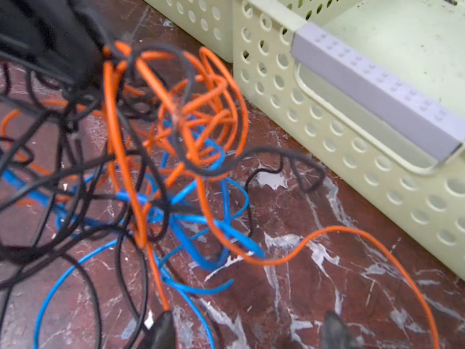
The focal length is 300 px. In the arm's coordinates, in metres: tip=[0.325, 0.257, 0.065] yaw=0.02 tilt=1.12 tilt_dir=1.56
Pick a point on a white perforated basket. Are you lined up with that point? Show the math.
White perforated basket: pixel (415, 49)
Spot straight below the gripper: (238, 347)
Offset right in the picture: about 0.153 m
Offset up in the picture: about 0.217 m
Picture right, in the arm's axes = (cos(yaw), sin(yaw)) = (cos(0.02), sin(0.02)) = (1.000, 0.020)
Picture up, in the arm's axes = (-sin(yaw), cos(yaw)) = (-0.020, 1.000)
Move = offset right * picture right + offset up * picture up = 0.153 * (1.000, 0.020) + 0.217 * (-0.020, 1.000) = (0.149, 0.220) m
Target = tip + move = (0.325, 0.257) + (0.149, 0.220) = (0.474, 0.477) m
Distance to move = sqrt(0.149^2 + 0.220^2) = 0.266 m
Lined up (within 0.02 m)? 0.266 >= 0.02, so no
